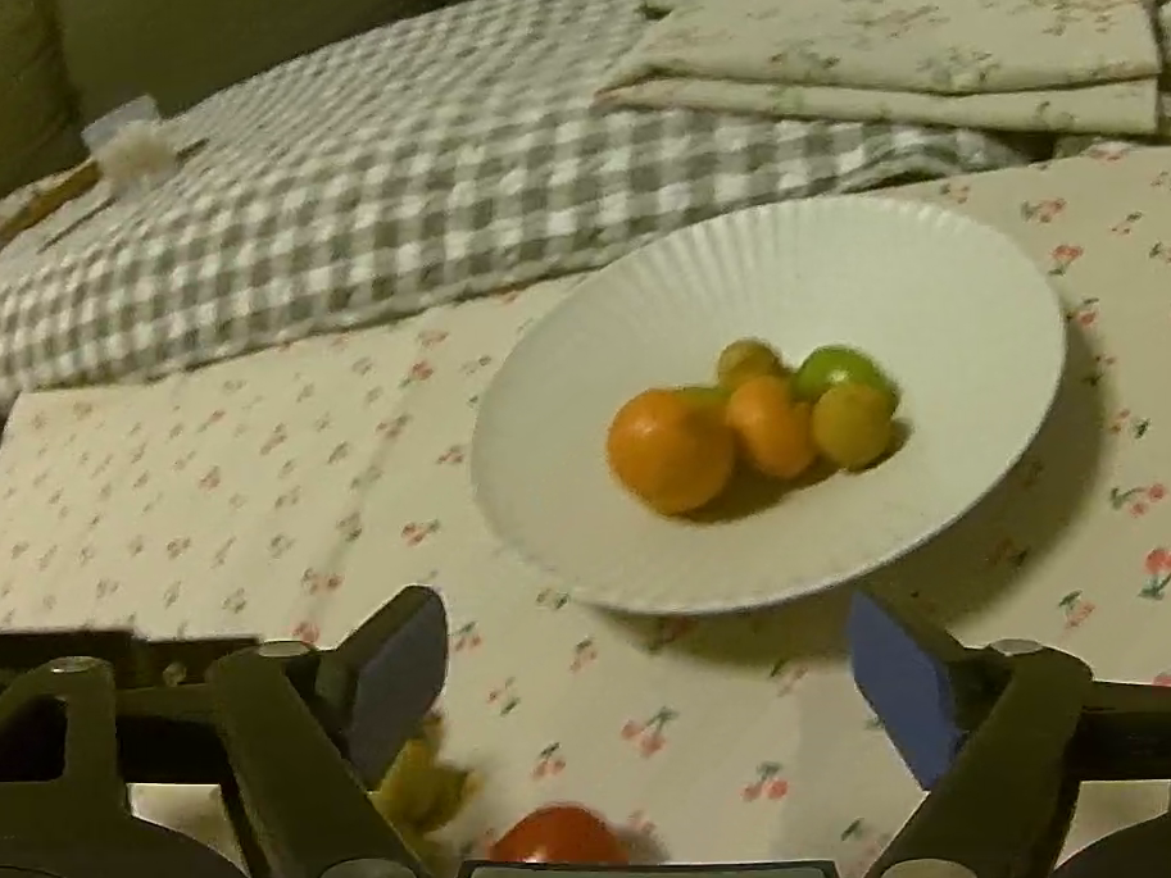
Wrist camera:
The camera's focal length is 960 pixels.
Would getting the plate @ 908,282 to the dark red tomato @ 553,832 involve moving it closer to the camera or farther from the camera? closer
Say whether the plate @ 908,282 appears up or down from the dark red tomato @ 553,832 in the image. up
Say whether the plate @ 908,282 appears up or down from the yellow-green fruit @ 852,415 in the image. up
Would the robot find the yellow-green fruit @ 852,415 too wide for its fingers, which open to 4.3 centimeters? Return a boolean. false
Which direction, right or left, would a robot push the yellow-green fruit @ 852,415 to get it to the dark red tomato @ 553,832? left
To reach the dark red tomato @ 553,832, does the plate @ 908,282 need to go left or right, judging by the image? left
